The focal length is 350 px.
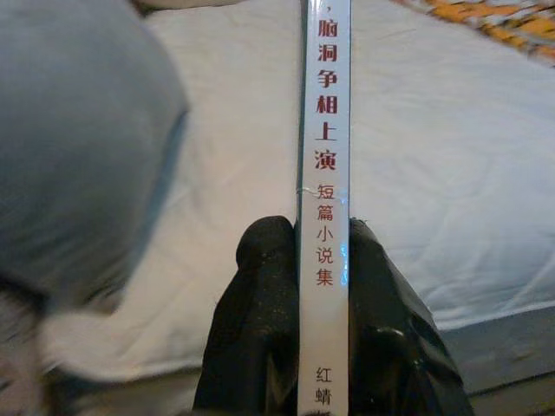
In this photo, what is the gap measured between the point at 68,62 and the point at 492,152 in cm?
46.5

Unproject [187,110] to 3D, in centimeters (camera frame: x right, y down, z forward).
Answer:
(-14.1, -15.0, 53.8)

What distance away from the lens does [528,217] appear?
37.2 centimetres

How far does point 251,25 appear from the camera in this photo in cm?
86.3

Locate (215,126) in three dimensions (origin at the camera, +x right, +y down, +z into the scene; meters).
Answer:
(-0.091, -0.115, 0.497)

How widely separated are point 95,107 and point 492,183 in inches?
16.22

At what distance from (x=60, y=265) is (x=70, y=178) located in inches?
2.99

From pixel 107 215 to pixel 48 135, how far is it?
0.246 ft

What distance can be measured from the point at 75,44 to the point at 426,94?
480 mm

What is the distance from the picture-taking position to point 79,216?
0.911 feet

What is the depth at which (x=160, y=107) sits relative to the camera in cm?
40.6

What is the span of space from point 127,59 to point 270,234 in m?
0.357

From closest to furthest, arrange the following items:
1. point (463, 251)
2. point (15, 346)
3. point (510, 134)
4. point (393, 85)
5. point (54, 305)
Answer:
point (15, 346)
point (54, 305)
point (463, 251)
point (510, 134)
point (393, 85)

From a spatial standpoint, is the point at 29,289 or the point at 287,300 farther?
the point at 29,289

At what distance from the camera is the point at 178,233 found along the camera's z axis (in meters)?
0.346

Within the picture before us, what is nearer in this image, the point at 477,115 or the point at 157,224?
the point at 157,224

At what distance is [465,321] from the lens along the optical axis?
1.157 ft

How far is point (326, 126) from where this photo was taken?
0.078 m

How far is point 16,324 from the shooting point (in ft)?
0.915

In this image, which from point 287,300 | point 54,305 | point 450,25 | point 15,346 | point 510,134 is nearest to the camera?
point 287,300

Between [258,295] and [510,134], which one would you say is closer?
[258,295]

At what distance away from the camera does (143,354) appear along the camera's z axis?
0.296 meters

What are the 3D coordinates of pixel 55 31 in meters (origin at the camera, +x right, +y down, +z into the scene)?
(-0.191, -0.150, 0.297)
